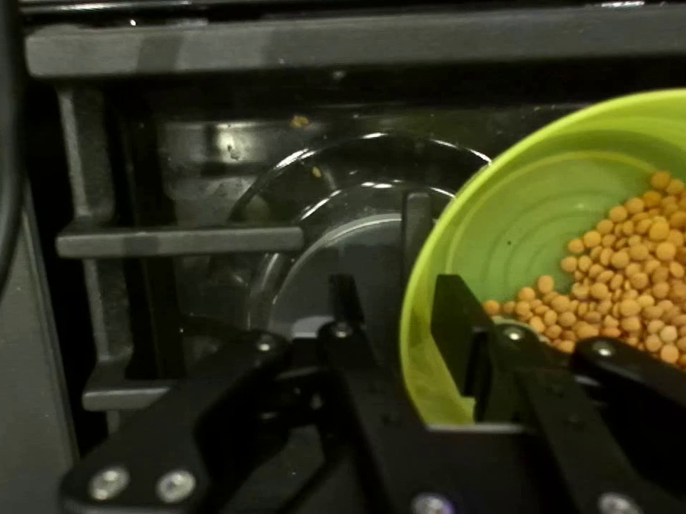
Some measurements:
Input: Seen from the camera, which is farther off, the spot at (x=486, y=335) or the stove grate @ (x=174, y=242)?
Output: The stove grate @ (x=174, y=242).
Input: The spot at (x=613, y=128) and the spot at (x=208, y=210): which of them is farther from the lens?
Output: The spot at (x=208, y=210).
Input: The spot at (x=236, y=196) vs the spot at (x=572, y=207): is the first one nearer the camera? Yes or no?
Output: No.
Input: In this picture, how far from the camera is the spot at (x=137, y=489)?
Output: 77 millimetres.
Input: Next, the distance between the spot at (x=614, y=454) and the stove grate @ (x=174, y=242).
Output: 137 millimetres.
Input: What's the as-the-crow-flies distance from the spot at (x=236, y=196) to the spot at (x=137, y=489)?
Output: 174 millimetres.
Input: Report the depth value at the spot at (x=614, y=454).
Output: 83 millimetres.
